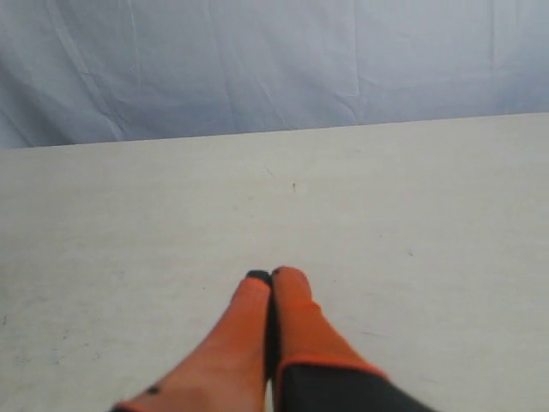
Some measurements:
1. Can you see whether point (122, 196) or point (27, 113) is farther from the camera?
point (27, 113)
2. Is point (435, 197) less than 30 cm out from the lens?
no
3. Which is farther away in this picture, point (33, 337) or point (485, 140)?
point (485, 140)
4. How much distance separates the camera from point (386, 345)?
33.1 cm
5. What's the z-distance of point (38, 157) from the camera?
75.7 cm
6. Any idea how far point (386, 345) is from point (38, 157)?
68.3 cm
